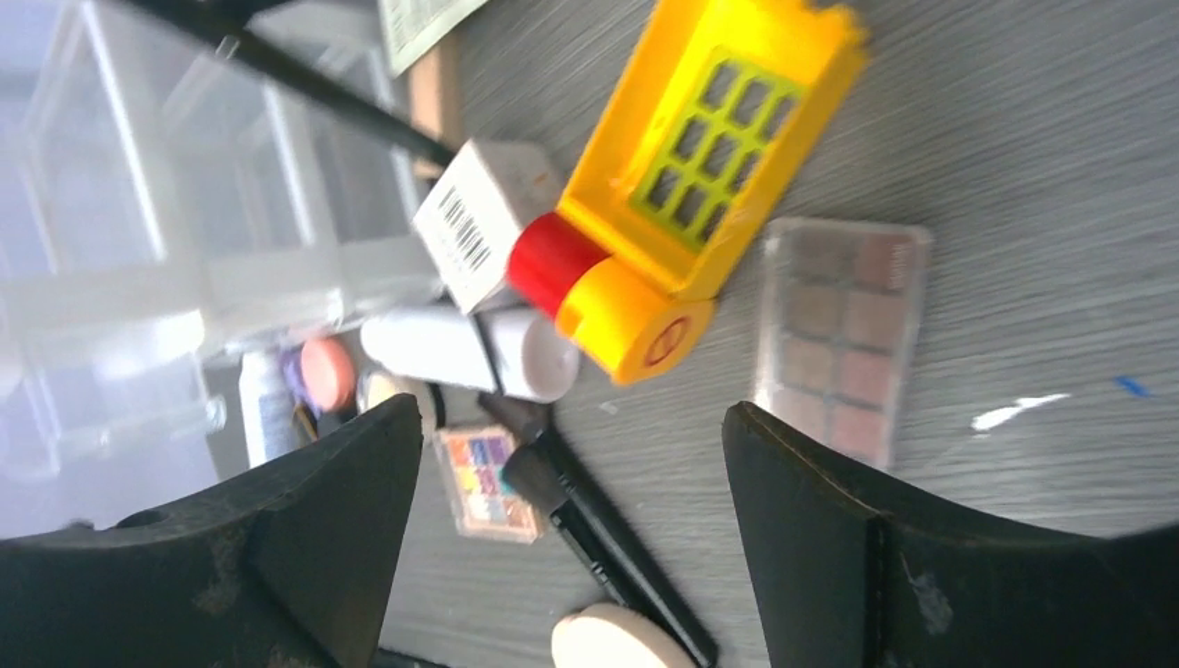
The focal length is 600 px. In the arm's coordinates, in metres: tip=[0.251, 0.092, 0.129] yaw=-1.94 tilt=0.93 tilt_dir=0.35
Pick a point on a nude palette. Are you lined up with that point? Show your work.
Nude palette: pixel (846, 267)
Going straight down, the gripper lands at: (768, 337)
Error right in the picture ≈ 0.027 m
Error up in the picture ≈ 0.029 m
Picture right, in the arm's axes = (cos(yaw), sin(yaw)) = (cos(-1.94), sin(-1.94)) = (-0.361, -0.933)
Picture up, in the arm's axes = (-sin(yaw), cos(yaw)) = (0.933, -0.361)
Move = error right * picture right + error up * picture up = 0.027 * (-0.361, -0.933) + 0.029 * (0.933, -0.361) = (0.017, -0.036) m
New position = tip + move = (0.251, 0.092) + (0.017, -0.036) = (0.268, 0.056) m
Distance to move = sqrt(0.017^2 + (-0.036)^2) = 0.040 m
Lined up (within 0.02 m)? 0.040 >= 0.02, so no
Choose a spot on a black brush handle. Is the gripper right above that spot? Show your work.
Black brush handle: pixel (669, 611)
Going straight down, the gripper lands at: (768, 337)
Error right in the picture ≈ -0.039 m
Error up in the picture ≈ -0.143 m
Picture right, in the arm's axes = (cos(yaw), sin(yaw)) = (cos(-1.94), sin(-1.94)) = (-0.361, -0.933)
Picture up, in the arm's axes = (-sin(yaw), cos(yaw)) = (0.933, -0.361)
Move = error right * picture right + error up * picture up = -0.039 * (-0.361, -0.933) + (-0.143) * (0.933, -0.361) = (-0.119, 0.088) m
New position = tip + move = (0.251, 0.092) + (-0.119, 0.088) = (0.132, 0.180) m
Distance to move = sqrt((-0.119)^2 + 0.088^2) = 0.148 m
Lined up (within 0.02 m)? 0.148 >= 0.02, so no
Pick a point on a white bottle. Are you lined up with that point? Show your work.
White bottle: pixel (267, 400)
Going straight down, the gripper lands at: (768, 337)
Error right in the picture ≈ -0.415 m
Error up in the picture ≈ -0.109 m
Picture right, in the arm's axes = (cos(yaw), sin(yaw)) = (cos(-1.94), sin(-1.94)) = (-0.361, -0.933)
Picture up, in the arm's axes = (-sin(yaw), cos(yaw)) = (0.933, -0.361)
Move = error right * picture right + error up * picture up = -0.415 * (-0.361, -0.933) + (-0.109) * (0.933, -0.361) = (0.048, 0.427) m
New position = tip + move = (0.251, 0.092) + (0.048, 0.427) = (0.299, 0.519) m
Distance to move = sqrt(0.048^2 + 0.427^2) = 0.430 m
Lined up (within 0.02 m)? 0.430 >= 0.02, so no
